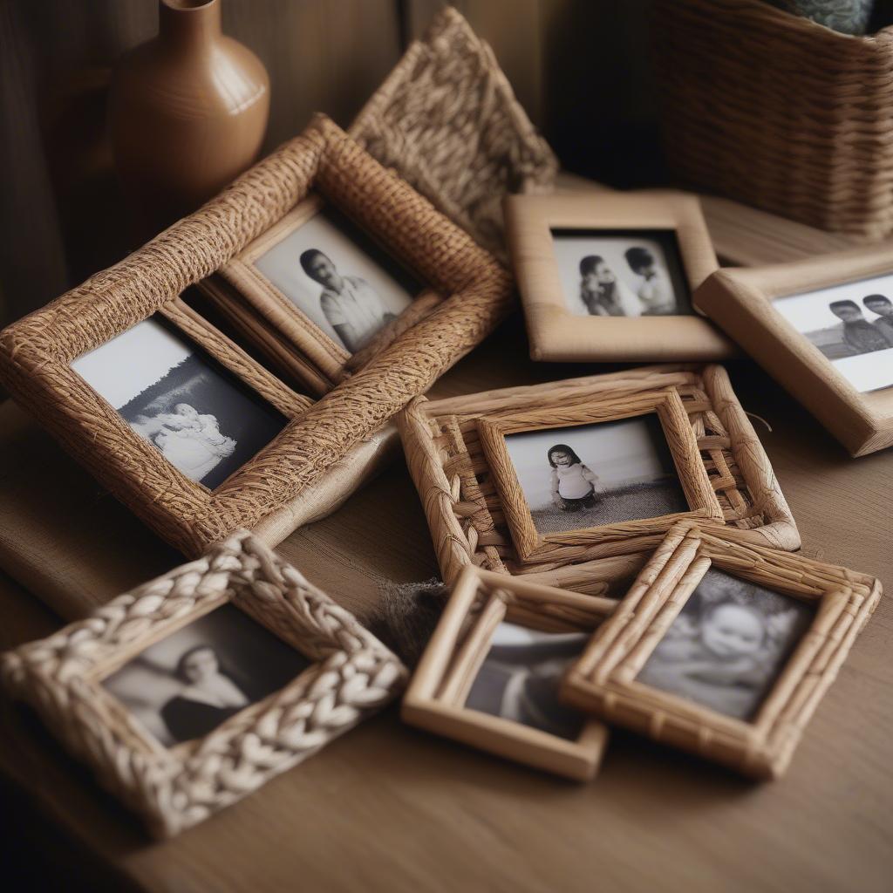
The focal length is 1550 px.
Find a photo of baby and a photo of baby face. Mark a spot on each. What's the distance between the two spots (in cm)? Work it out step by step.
Photo of baby: pixel (180, 401), depth ≈ 80.2 cm
Photo of baby face: pixel (727, 645), depth ≈ 72.7 cm
Difference across the image ≈ 29.3 cm
Depth difference = 80.2 - 72.7 = 7.5 cm
Straight-line distance = √(difference across the image² + depth difference²) = √(29.3² + 7.5²) = 30.2 cm
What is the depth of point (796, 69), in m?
0.937
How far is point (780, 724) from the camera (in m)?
0.697
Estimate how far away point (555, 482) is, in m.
0.813
